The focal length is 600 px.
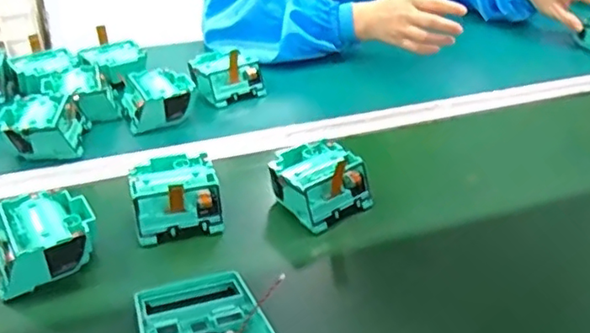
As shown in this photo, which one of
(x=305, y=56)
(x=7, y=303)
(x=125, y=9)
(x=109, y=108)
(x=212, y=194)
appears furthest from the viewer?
(x=125, y=9)

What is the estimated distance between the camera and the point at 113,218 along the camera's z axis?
54.5 cm

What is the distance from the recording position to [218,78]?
2.379 feet

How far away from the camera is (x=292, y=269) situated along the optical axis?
1.591ft

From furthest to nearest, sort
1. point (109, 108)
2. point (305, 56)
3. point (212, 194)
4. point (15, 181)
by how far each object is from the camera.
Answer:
point (305, 56) → point (109, 108) → point (15, 181) → point (212, 194)

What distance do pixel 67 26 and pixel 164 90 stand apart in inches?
34.22

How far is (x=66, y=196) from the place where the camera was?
1.666ft

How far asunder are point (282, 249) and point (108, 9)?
3.613 ft

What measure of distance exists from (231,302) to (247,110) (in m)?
0.343

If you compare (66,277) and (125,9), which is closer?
(66,277)

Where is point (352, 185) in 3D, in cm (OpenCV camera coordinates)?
(5.3, 1.8, 55.4)

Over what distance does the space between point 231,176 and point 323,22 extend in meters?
0.321

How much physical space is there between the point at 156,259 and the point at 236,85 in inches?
11.54

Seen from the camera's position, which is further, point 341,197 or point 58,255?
point 341,197

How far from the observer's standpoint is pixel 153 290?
0.453 metres

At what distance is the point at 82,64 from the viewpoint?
72.4cm

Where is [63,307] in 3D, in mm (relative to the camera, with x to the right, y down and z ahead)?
(-176, 107, 458)

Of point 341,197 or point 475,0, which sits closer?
point 341,197

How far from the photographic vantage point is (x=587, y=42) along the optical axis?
2.950 ft

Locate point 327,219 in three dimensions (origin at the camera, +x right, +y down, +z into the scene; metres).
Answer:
(0.029, 0.047, 0.539)

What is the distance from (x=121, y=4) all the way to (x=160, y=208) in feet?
3.423

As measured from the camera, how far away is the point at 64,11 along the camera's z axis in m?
1.391

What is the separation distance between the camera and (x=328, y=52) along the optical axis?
2.743ft
